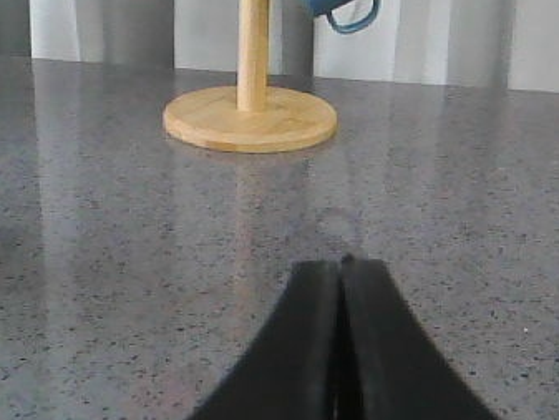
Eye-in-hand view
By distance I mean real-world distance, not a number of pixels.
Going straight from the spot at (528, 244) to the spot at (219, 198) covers 18.4 cm.
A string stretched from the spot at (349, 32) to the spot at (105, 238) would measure 26.2 cm.
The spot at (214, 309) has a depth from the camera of 38.8 cm.
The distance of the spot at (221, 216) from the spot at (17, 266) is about 11.4 cm.
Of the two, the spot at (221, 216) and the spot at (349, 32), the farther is the spot at (349, 32).
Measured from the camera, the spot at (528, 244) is 45.7 cm away.
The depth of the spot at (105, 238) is 44.9 cm.
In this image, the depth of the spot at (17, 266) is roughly 42.0 cm.
